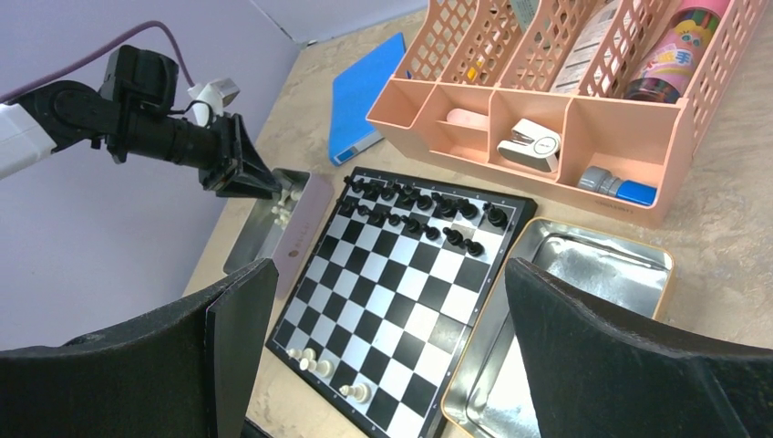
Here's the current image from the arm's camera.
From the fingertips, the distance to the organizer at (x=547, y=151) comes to 27.1cm.
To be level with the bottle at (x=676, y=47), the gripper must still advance 24.9cm.
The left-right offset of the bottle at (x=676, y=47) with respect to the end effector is 24.6cm right.
